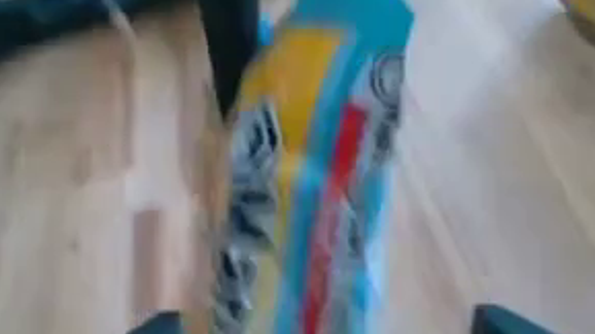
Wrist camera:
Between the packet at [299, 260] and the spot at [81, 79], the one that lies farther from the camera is the spot at [81, 79].
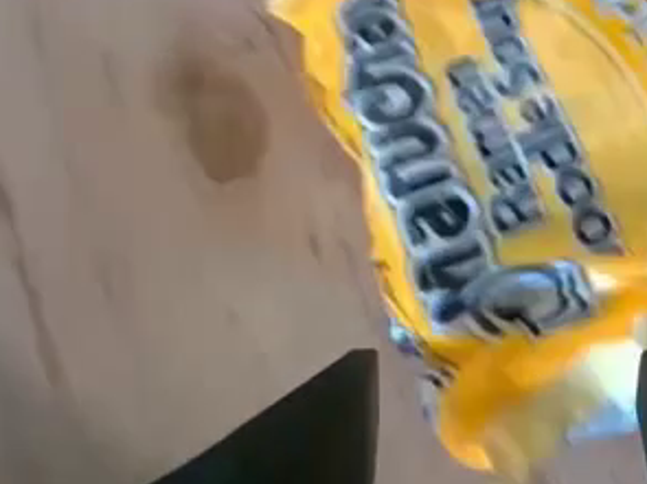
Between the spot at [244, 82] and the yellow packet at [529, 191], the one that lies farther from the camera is the spot at [244, 82].
